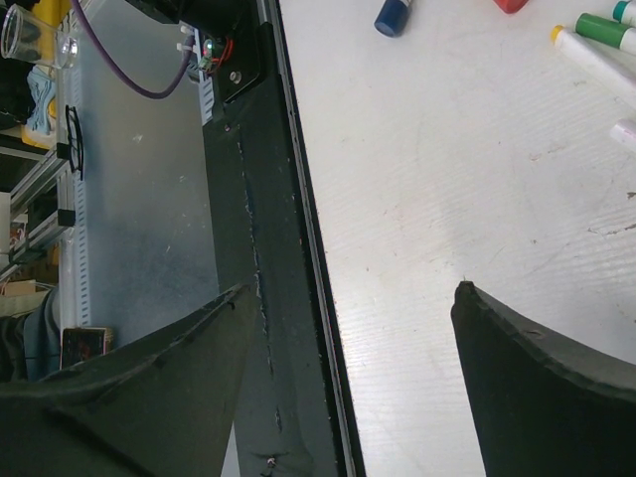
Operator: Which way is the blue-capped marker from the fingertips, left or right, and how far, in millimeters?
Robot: Right by 32 millimeters
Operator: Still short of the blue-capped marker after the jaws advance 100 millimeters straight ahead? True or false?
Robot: True
